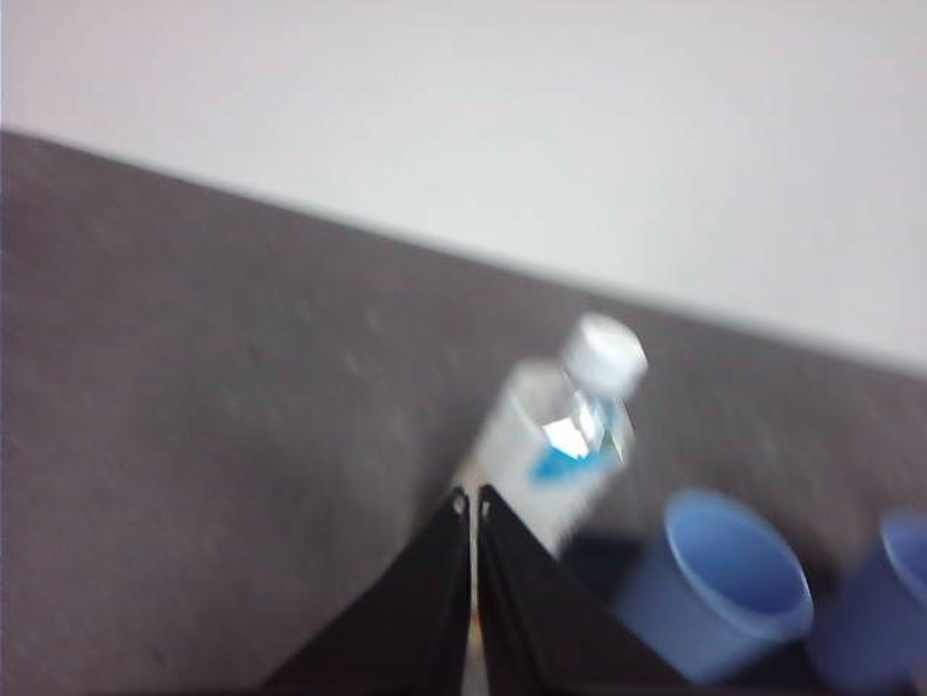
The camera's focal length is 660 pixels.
Prompt: how far left or right do the fingers have to go to be in line with the jasmine bottle at pixel (562, 450)
A: 1.4 inches to the left B: 1.4 inches to the right
Response: B

Prompt: After a 3 inches push forward along its pointing axis, is the end effector still shy of the jasmine bottle at pixel (562, 450)?
A: Yes B: No
Response: A

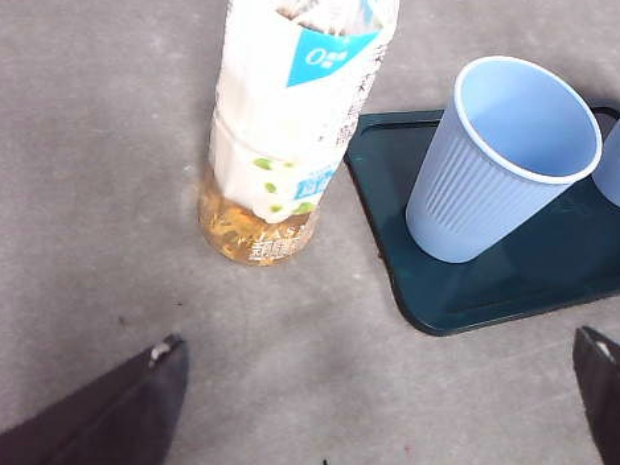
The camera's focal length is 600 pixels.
Prompt: how far left or right do the fingers have to go to be in line with the jasmine bottle
A: 1.2 inches to the right B: 1.2 inches to the left
Response: B

Prompt: After a 9 inches push forward along its pointing axis, is the end effector still shy of the jasmine bottle?
A: Yes B: No
Response: B

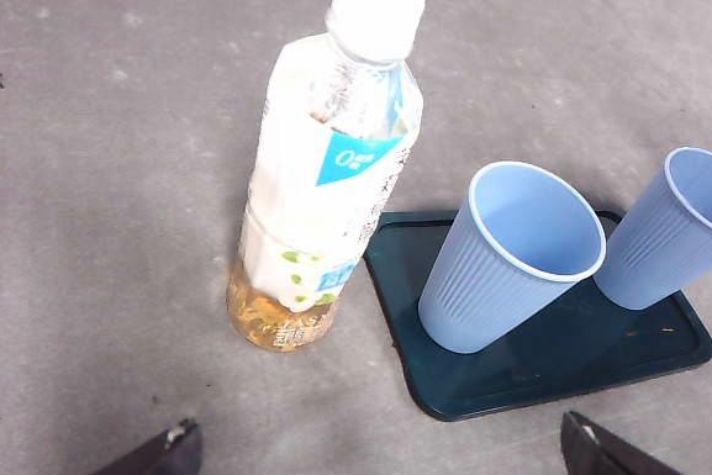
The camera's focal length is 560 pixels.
Prompt: how far left or right do the fingers have to go to be in line with the dark tray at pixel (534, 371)
A: 4.0 inches to the left B: 4.0 inches to the right
Response: B

Prompt: After a 21 inches push forward along its pointing axis, is the end effector still shy of the dark tray?
A: No B: Yes
Response: A

